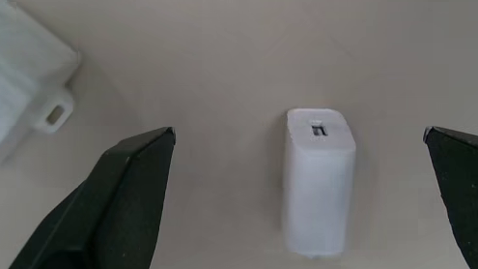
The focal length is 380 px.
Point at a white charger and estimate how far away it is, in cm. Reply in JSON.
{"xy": [318, 193], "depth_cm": 11.1}
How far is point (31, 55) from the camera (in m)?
0.10
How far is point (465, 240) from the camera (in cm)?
8.4
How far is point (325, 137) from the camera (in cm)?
11.1
